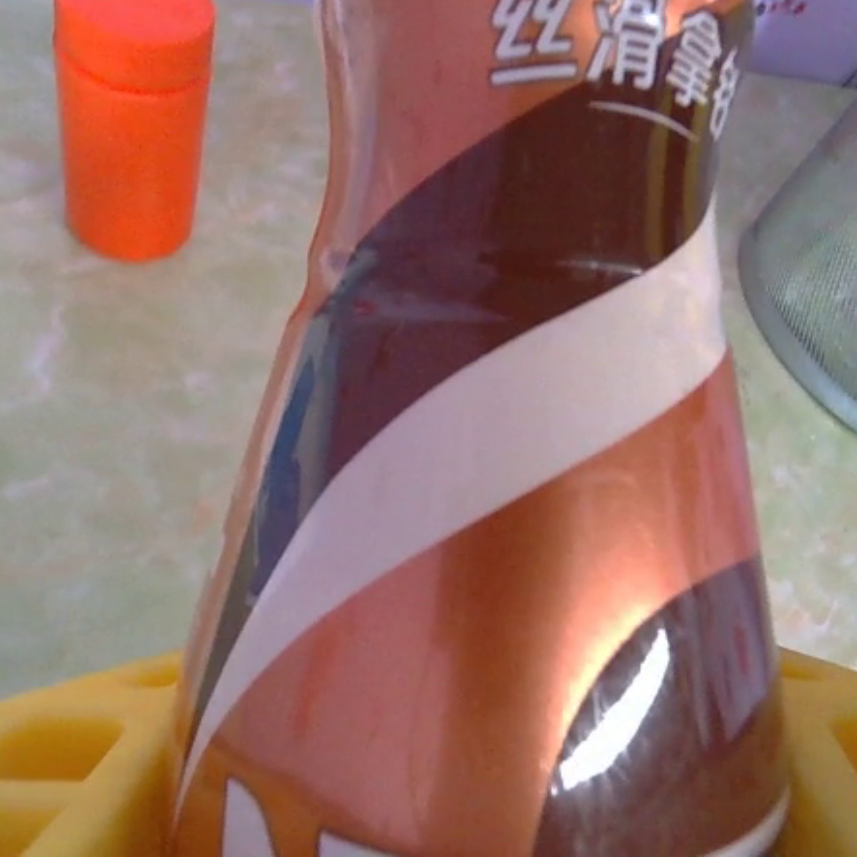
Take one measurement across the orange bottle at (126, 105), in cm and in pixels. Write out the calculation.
Real size ≈ 5.0 cm
Opposite edges: (59, 105), (206, 105)
Size in pixels = 206 - 59 = 147 px
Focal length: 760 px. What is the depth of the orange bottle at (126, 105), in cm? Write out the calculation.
Depth = focal length * real size / size in pixels = 760 * 5.0 / 147 = 25.9 cm
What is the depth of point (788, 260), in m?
0.44
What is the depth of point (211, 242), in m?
0.35
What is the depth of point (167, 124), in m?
0.27
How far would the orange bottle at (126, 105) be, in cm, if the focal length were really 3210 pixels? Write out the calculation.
Depth = focal length * real size / size in pixels = 3210 * 5.0 / 147 = 109.2 cm
